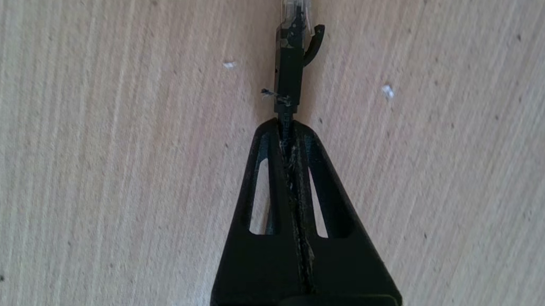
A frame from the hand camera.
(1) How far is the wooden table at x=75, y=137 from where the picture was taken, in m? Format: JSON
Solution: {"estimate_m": 0.12}
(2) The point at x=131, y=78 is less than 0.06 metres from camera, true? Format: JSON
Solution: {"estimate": false}
